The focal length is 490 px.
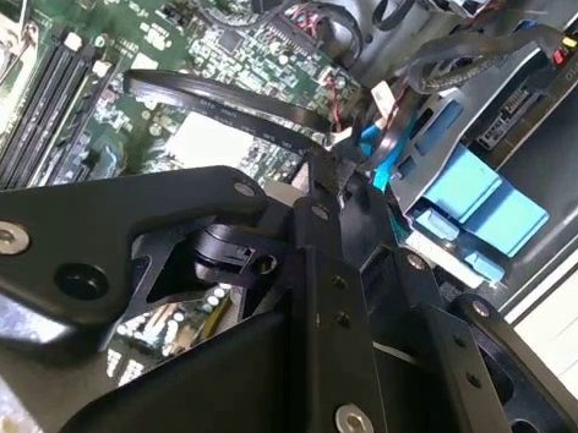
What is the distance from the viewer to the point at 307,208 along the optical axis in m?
0.115

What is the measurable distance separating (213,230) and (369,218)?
0.164 ft

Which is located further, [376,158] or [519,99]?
[376,158]

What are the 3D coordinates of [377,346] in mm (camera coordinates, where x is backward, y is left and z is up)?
(-89, -17, -24)

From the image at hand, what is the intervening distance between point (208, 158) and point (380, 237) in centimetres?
22.5

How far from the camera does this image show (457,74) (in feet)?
0.635

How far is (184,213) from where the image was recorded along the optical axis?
0.308ft

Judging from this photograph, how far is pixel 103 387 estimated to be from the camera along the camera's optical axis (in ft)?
0.222

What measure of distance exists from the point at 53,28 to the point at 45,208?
276 mm

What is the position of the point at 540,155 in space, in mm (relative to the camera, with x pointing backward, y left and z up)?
(-260, -140, 34)

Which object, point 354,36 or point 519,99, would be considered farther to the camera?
point 354,36

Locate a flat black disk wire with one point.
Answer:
(238,110)

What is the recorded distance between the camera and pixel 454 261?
0.216m

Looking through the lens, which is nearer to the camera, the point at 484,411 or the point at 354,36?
the point at 484,411

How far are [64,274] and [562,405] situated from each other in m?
0.092

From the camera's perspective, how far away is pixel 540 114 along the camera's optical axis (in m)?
0.191

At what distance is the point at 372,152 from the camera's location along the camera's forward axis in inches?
9.41

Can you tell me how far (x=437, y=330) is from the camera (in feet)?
0.292
